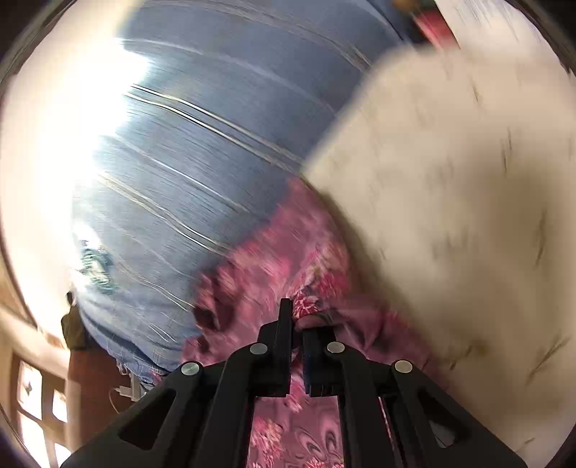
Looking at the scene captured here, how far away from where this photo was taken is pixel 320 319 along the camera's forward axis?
3.89 inches

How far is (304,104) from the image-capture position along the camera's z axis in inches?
8.15

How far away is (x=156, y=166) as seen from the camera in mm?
240

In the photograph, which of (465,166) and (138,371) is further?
(138,371)

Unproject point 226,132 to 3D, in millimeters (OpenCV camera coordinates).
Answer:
(-74, -129, 222)

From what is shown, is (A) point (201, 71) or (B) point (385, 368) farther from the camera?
(A) point (201, 71)

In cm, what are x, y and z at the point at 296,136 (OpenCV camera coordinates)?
(0.6, -12.1, 22.8)

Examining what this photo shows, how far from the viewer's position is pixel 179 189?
25.9 cm

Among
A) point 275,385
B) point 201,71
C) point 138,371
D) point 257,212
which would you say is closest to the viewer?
point 275,385

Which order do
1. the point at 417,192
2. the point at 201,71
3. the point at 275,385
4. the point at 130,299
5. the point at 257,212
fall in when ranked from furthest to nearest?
the point at 130,299 > the point at 257,212 > the point at 201,71 > the point at 417,192 > the point at 275,385

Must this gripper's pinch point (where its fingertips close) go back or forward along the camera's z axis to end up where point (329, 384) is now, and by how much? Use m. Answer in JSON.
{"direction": "back", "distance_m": 0.063}

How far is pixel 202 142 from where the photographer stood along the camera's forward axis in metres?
0.227

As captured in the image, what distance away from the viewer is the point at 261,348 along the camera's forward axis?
0.078 m

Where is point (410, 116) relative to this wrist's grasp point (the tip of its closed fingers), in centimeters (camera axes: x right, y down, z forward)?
(9.1, -13.7, 0.4)

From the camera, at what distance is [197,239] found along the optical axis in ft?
0.985

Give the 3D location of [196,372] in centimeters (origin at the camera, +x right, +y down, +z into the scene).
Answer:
(-3.3, 4.4, 6.3)

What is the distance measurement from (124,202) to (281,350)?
1.091ft

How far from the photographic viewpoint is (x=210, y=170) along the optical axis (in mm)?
247

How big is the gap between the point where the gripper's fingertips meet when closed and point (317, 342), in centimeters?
4.5

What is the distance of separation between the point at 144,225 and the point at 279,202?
0.214m

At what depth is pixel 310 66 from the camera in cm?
18.2

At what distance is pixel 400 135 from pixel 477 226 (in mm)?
94

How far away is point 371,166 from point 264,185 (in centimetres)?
13.6

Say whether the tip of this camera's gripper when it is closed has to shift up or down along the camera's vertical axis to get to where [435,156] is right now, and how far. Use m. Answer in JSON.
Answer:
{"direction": "up", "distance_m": 0.095}

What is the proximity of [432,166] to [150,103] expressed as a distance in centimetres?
30.6

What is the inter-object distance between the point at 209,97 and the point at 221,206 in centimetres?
13.9
